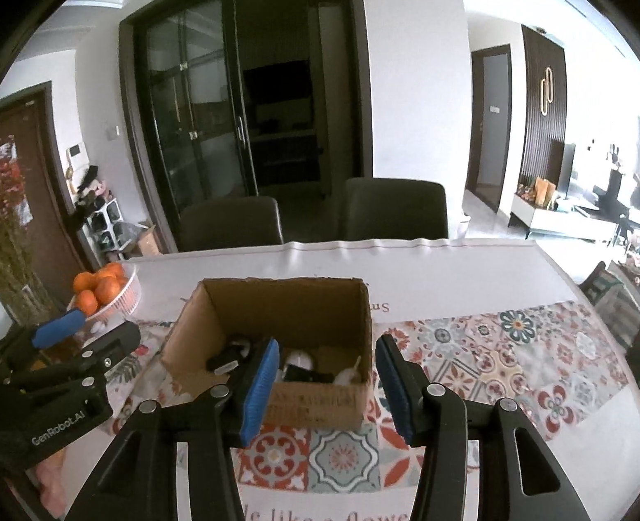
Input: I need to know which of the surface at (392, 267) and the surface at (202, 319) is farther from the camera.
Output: surface at (392, 267)
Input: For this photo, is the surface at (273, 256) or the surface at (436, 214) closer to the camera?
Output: surface at (273, 256)
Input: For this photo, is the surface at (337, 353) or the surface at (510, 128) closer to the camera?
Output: surface at (337, 353)
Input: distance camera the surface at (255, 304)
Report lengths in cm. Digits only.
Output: 35.5
